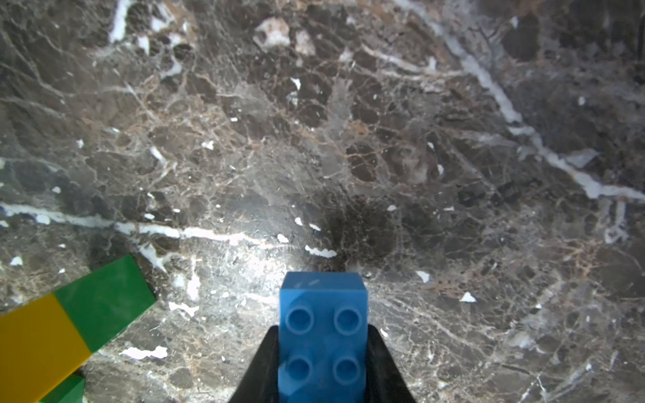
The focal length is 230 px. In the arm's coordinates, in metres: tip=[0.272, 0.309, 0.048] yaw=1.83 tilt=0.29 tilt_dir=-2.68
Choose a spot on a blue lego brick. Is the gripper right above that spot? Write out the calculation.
Blue lego brick: pixel (323, 335)
Spot straight below the gripper: (321, 336)
Offset right in the image ≈ 0.001 m
Offset up in the image ≈ 0.010 m
Image right, in the arm's axes = (cos(yaw), sin(yaw)) = (cos(1.83), sin(1.83)) = (-0.256, 0.967)
Image up, in the arm's axes = (-sin(yaw), cos(yaw)) = (-0.967, -0.256)
Move = offset right · image right + offset up · image up = 0.001 · (-0.256, 0.967) + 0.010 · (-0.967, -0.256) = (-0.010, -0.002) m
Goal = tip + move = (0.272, 0.309) + (-0.010, -0.002) = (0.262, 0.307) m
Length of the move = √((-0.010)² + (-0.002)²) = 0.010 m
Lined up (within 0.02 m)? 0.010 < 0.02, so yes
